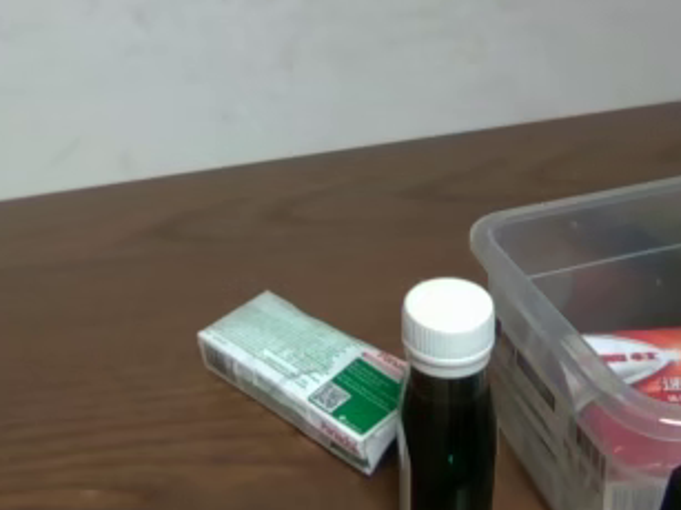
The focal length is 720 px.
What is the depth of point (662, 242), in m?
0.333
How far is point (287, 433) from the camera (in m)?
0.344
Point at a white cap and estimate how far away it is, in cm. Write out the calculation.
Location: (449, 309)
Edges: (448, 278), (448, 375)
Span in the image = 375 - 278 = 97 px
Physical span: about 3.2 cm
Depth = focal length * physical span / span in the image = 720 * 3.2 / 97 = 23.8 cm
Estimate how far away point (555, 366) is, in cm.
24.7
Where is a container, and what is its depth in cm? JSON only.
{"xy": [611, 260], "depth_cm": 33.0}
